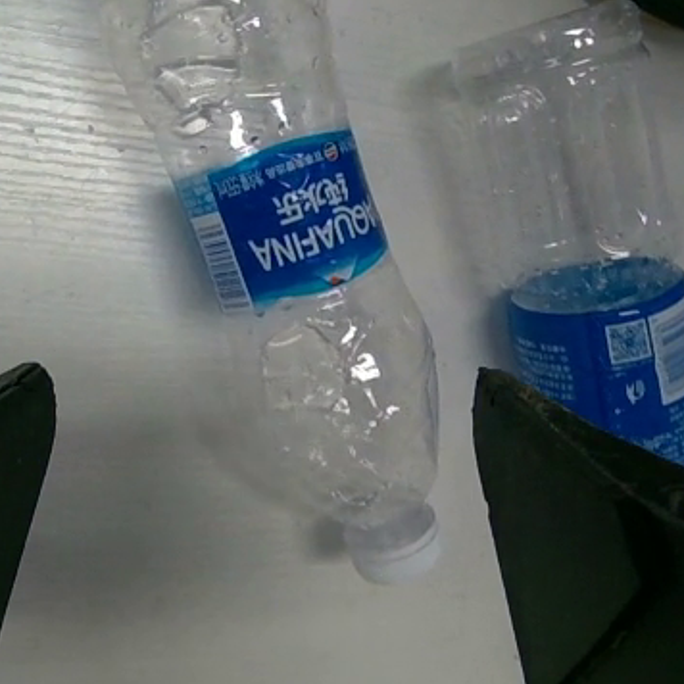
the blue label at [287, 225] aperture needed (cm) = 5.1
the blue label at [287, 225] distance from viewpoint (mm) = 211
